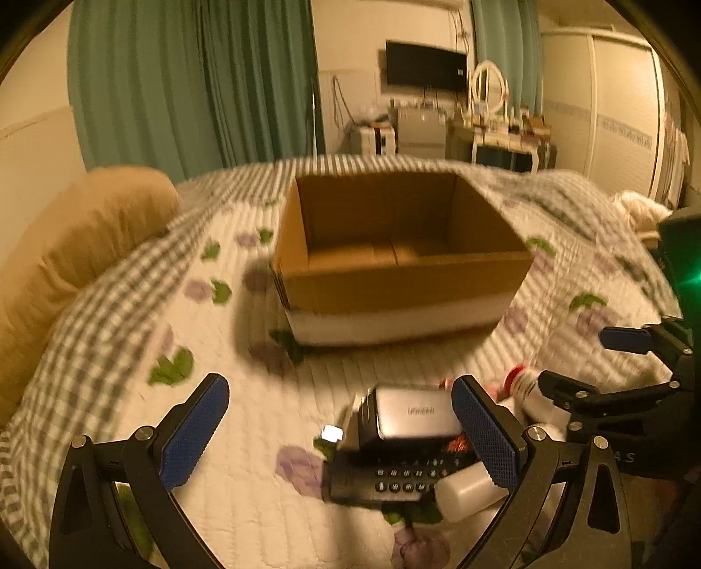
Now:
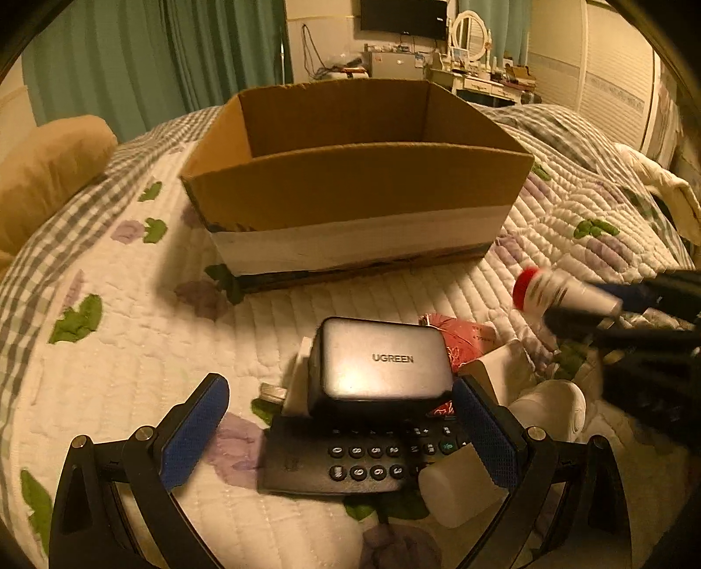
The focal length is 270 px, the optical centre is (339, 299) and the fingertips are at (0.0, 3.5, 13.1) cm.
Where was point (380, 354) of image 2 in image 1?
[413, 408]
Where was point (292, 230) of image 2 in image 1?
[352, 317]
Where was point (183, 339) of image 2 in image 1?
[259, 390]
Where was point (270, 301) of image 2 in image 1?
[325, 364]
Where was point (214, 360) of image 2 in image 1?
[283, 408]
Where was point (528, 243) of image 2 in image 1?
[531, 315]
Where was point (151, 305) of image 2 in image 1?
[233, 361]
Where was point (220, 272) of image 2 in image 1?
[282, 336]
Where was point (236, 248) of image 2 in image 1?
[305, 326]
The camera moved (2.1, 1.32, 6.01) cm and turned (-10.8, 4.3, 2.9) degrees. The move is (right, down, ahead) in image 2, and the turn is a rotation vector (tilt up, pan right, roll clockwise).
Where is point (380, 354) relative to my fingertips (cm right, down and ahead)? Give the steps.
In image 1: (413, 408)
Lens distortion: too large to triangulate
Depth ≈ 11.8 cm
Right of the camera = (x - centre x) * depth / focal length = (380 - 339) * 11.8 / 270 = 1.8 cm
Down from the camera = (y - centre y) * depth / focal length = (354 - 299) * 11.8 / 270 = 2.4 cm
Offset = (right, down, depth) - fingertips = (1.8, 2.4, 11.8) - (0.0, 3.5, 13.1) = (1.8, -1.1, -1.3) cm
If I closed now, would that point be between the fingertips? maybe
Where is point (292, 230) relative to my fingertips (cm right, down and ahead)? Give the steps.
In image 1: (352, 317)
Lens distortion: small
Corrected for the turn = (352, 317) rotated by (10.8, -4.3, -2.9) degrees = (331, 266)
Parallax in x = 331 - 292 = 39 px
Pixels from centre = 331 - 339 = -8 px
Depth = (focal length * move right - pixels from centre * move ahead) / parallax = (270 * 2.1 - (-8) * 6.01) / 39 = (567 - (-48.08)) / 39 = 615.08 / 39 = 15.8 cm
Right of the camera ≈ -2.9 cm
Down from the camera ≈ -4.2 cm
Offset = (right, down, depth) - fingertips = (-2.9, -4.2, 15.8) - (0.0, 3.5, 13.1) = (-2.9, -7.7, 2.7) cm
If I closed now, would that point be between the fingertips? no
